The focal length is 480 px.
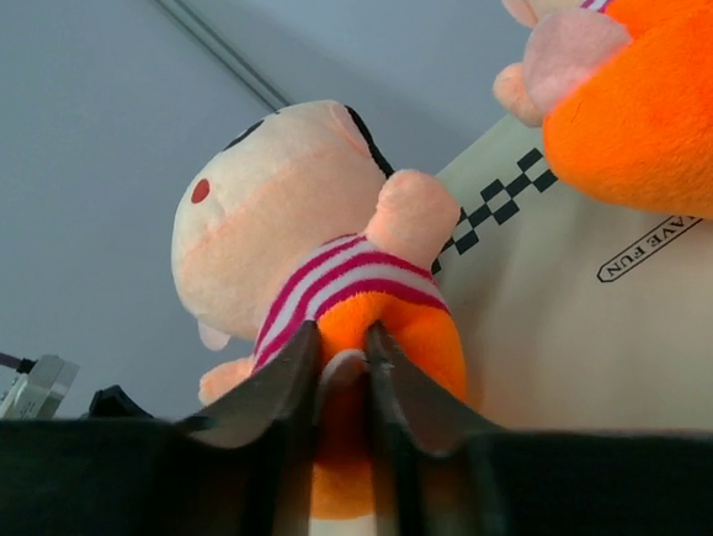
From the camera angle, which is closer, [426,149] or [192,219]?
[192,219]

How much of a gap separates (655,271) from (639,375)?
0.037 metres

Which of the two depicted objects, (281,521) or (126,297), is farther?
(126,297)

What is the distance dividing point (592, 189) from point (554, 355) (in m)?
0.058

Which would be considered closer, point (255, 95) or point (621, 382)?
point (621, 382)

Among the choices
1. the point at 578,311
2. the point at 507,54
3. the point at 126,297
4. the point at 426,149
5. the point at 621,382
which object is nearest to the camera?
the point at 621,382

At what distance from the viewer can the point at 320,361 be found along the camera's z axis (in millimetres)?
126

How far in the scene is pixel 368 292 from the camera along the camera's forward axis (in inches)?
5.27

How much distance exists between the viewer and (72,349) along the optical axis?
0.593 meters

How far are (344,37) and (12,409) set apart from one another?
561 millimetres

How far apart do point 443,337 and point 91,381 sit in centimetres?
59.2

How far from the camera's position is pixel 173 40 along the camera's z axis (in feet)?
2.270

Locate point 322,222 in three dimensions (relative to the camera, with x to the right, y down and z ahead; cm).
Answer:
(-1.2, -1.6, 16.8)

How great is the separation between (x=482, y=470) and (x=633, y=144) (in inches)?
4.48

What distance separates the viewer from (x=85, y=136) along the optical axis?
2.036 feet

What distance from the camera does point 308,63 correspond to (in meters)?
0.698

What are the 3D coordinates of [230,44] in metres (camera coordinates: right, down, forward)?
(-0.192, -0.340, 0.729)

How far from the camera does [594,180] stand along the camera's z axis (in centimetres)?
13.1

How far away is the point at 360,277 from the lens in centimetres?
13.9

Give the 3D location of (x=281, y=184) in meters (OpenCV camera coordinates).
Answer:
(-0.026, -0.029, 0.165)

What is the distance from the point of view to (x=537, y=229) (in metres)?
0.211

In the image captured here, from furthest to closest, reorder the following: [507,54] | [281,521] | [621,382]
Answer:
1. [507,54]
2. [621,382]
3. [281,521]
